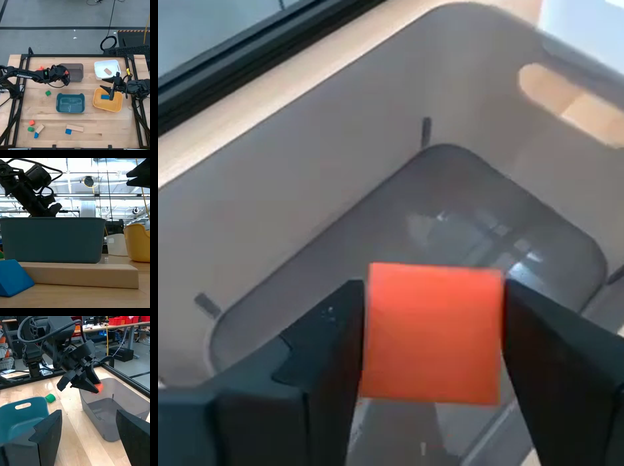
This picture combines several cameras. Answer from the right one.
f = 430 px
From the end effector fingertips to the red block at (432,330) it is 1.3 centimeters.
